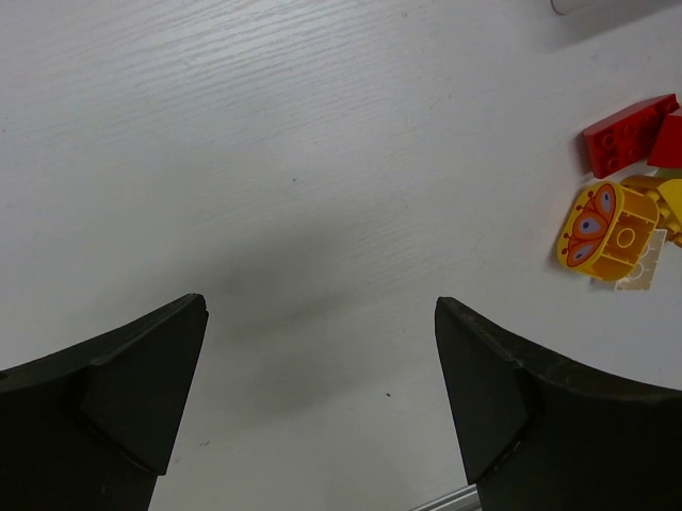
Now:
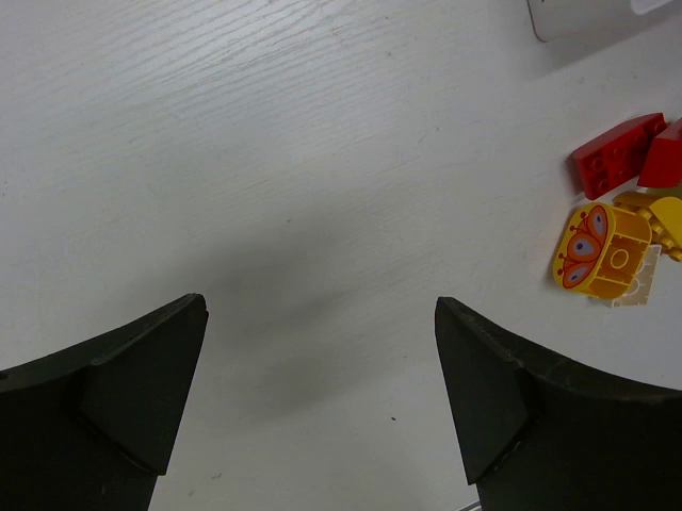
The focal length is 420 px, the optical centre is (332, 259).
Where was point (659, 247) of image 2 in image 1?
[664, 231]
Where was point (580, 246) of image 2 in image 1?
[586, 225]
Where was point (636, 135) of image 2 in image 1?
[648, 114]
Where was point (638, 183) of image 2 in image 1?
[648, 163]
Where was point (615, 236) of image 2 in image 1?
[623, 214]
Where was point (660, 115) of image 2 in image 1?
[672, 96]
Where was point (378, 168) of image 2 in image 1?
[388, 134]
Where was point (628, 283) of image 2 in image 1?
[633, 264]
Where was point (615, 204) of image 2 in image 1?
[623, 185]
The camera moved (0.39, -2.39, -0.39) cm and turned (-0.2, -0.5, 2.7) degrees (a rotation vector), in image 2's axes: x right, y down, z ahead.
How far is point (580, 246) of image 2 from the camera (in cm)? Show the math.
Match in image 1: (586, 225)
Lens distortion: small
Corrected for the turn = (586, 225) rotated by (0.2, 0.5, -2.7) degrees = (589, 211)
Shift in y = 211 - 246 = -35 px
Pixels from centre = 211 - 259 = -48 px
Depth = (focal length × move down - pixels from centre × move ahead) / shift = (420 × (-2.39) - (-48) × (-0.39)) / (-35) = (-1003.8 - 18.72) / (-35) = -1022.52 / (-35) = 29.2 cm
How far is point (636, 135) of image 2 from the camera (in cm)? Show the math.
Match in image 1: (648, 114)
Lens distortion: small
Corrected for the turn = (648, 114) rotated by (0.2, 0.5, -2.7) degrees = (647, 96)
Shift in y = 96 - 135 = -39 px
Pixels from centre = 96 - 259 = -163 px
Depth = (focal length × move down - pixels from centre × move ahead) / shift = (420 × (-2.39) - (-163) × (-0.39)) / (-39) = (-1003.8 - 63.57) / (-39) = -1067.37 / (-39) = 27.4 cm
